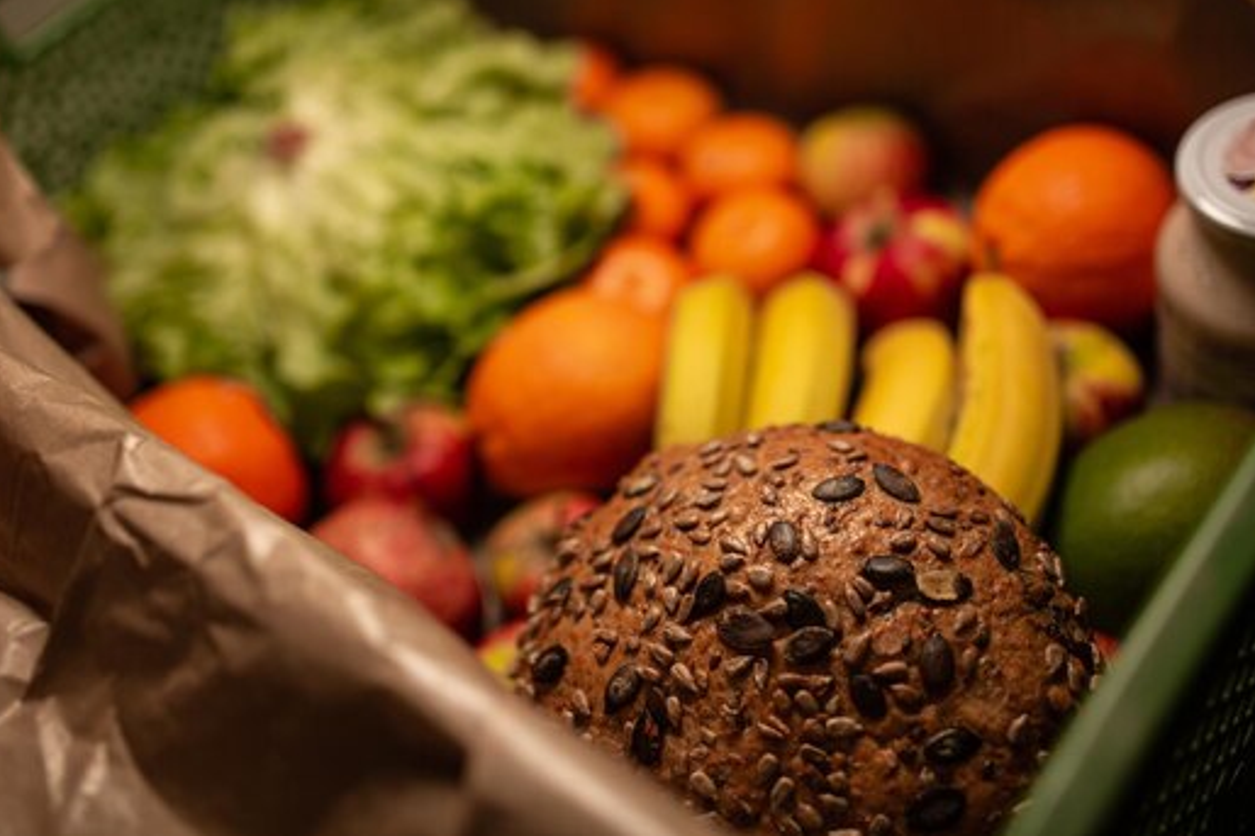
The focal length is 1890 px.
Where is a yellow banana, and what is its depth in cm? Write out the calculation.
Location: (1007, 393)
Opposite edges: (995, 274), (1032, 522)
Span in the image = √((1032 − 995)² + (522 − 274)²) = 251 px
True span ≈ 9.0 cm
Depth = focal length × true span ÷ span in the image = 1890 × 9.0 ÷ 251 = 67.8 cm
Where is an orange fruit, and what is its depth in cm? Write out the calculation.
Location: (1078, 223)
Opposite edges: (1024, 142), (1144, 320)
Span in the image = √((1144 − 1024)² + (320 − 142)²) = 215 px
True span ≈ 8.2 cm
Depth = focal length × true span ÷ span in the image = 1890 × 8.2 ÷ 215 = 72.1 cm
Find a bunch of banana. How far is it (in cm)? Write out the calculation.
Location: (900, 374)
Opposite edges: (671, 344), (1061, 403)
Span in the image = √((1061 − 671)² + (403 − 344)²) = 394 px
True span ≈ 14.7 cm
Depth = focal length × true span ÷ span in the image = 1890 × 14.7 ÷ 394 = 70.5 cm
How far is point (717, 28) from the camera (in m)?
0.868
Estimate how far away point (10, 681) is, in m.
0.541
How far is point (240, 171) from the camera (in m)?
0.825
